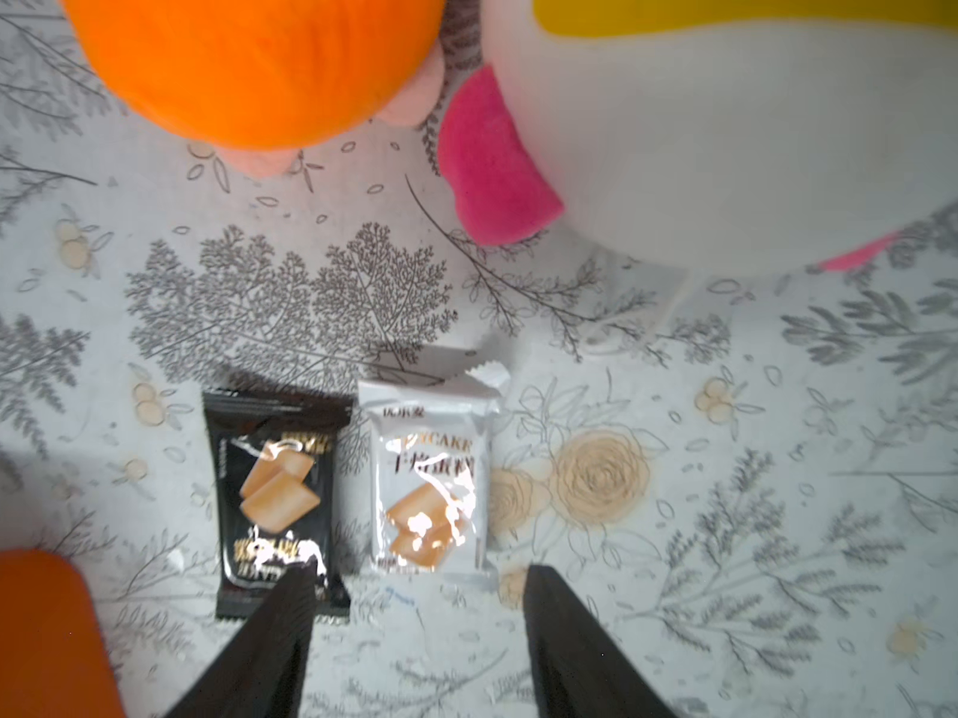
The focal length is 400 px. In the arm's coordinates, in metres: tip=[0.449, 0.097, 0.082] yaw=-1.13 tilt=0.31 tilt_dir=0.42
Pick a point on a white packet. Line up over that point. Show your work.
White packet: at (427, 422)
Spot straight below the gripper: (421, 486)
Error right in the image ≈ 0.002 m
Error up in the image ≈ 0.022 m
Image right, in the arm's axes = (cos(yaw), sin(yaw)) = (cos(-1.13), sin(-1.13)) = (0.427, -0.904)
Image up, in the arm's axes = (-sin(yaw), cos(yaw)) = (0.904, 0.427)
Move = error right × image right + error up × image up = 0.002 × (0.427, -0.904) + 0.022 × (0.904, 0.427) = (0.021, 0.008) m
New position = tip + move = (0.449, 0.097) + (0.021, 0.008) = (0.470, 0.105) m
Length of the move = √(0.021² + 0.008²) = 0.022 m
Lined up before the move (within 0.02 m)? 0.022 ≥ 0.02, so no
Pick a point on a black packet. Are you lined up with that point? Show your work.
Black packet: at (259, 425)
Spot straight below the gripper: (421, 486)
Error right in the image ≈ -0.059 m
Error up in the image ≈ 0.020 m
Image right, in the arm's axes = (cos(yaw), sin(yaw)) = (cos(-1.13), sin(-1.13)) = (0.427, -0.904)
Image up, in the arm's axes = (-sin(yaw), cos(yaw)) = (0.904, 0.427)
Move = error right × image right + error up × image up = -0.059 × (0.427, -0.904) + 0.020 × (0.904, 0.427) = (-0.007, 0.062) m
New position = tip + move = (0.449, 0.097) + (-0.007, 0.062) = (0.442, 0.159) m
Length of the move = √((-0.007)² + 0.062²) = 0.062 m
Lined up (within 0.02 m)? 0.062 ≥ 0.02, so no
